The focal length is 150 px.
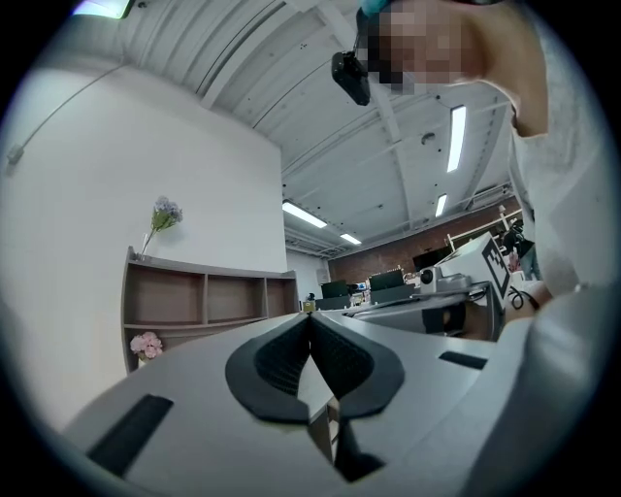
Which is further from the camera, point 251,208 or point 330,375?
point 251,208

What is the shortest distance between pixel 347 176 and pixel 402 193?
5.015ft

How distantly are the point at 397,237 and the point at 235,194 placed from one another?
4.879 metres

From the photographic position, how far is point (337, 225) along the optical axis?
155.73 inches

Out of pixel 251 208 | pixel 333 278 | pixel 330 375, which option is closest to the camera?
pixel 330 375

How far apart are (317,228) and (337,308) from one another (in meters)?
2.131

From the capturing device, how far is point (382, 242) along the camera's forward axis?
458.8 centimetres

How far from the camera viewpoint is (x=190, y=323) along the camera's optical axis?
1.458 ft

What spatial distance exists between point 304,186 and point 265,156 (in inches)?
44.34

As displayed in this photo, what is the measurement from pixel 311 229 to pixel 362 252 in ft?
7.324

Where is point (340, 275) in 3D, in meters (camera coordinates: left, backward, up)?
(-1.196, -5.298, -1.133)

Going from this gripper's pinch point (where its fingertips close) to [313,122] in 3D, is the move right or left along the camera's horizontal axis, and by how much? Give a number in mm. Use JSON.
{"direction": "right", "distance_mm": 60}

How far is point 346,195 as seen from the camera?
2.759m

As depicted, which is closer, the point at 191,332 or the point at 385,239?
the point at 191,332

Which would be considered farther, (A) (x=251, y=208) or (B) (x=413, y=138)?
(B) (x=413, y=138)

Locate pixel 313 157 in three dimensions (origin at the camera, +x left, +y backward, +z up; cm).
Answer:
(-8.3, -185.9, 121.6)

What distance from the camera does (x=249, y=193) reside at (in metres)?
1.051

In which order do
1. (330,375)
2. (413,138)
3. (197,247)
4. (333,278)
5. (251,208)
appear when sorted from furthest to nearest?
(333,278), (413,138), (251,208), (197,247), (330,375)

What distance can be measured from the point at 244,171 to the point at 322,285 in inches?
110.12

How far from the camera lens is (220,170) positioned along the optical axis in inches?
34.80

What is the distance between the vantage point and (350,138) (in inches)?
62.29

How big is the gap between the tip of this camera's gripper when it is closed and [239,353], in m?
0.068

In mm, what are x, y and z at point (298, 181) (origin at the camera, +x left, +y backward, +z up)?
(155, -2250, 1035)

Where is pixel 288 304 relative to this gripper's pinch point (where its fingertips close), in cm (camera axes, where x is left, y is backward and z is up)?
(13.9, -83.4, -35.1)

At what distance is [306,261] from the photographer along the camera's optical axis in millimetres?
5295

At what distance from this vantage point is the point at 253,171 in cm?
115.0

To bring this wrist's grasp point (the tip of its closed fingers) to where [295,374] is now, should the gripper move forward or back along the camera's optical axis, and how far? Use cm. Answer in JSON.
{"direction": "back", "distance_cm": 2.8}
